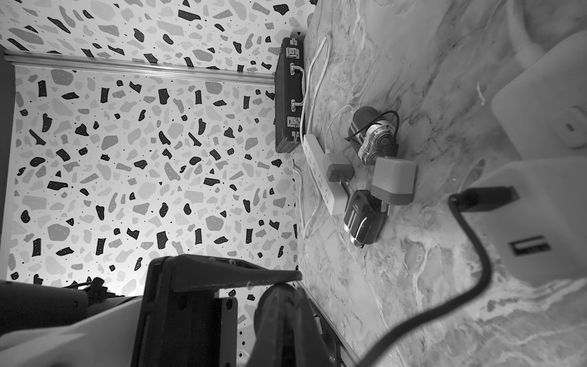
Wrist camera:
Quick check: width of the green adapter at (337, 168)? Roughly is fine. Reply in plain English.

That'd be about 0.05 metres.

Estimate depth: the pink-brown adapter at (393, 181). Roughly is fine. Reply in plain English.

0.21 metres.

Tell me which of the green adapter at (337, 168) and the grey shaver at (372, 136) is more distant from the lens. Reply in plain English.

That's the green adapter.

